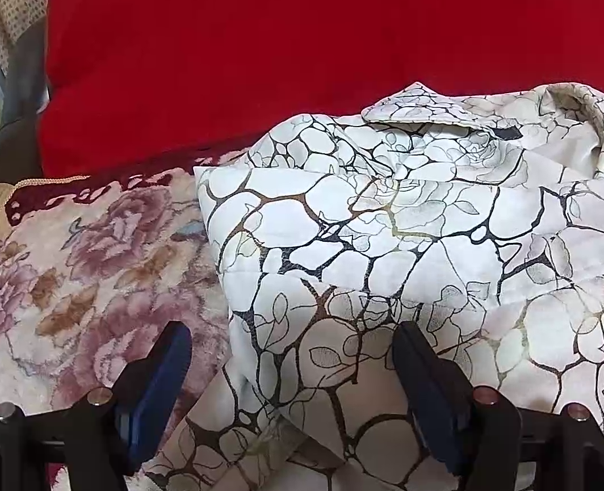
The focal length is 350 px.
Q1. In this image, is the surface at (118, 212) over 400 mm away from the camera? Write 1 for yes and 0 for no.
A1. 0

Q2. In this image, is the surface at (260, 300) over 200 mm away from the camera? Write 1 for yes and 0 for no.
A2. 0

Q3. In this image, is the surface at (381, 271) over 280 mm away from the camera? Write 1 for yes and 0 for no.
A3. 0

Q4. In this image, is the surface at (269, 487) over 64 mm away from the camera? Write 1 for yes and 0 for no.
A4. 1

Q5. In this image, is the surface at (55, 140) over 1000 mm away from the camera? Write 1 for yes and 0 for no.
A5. 0

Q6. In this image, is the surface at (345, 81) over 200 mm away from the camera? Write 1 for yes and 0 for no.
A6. 1

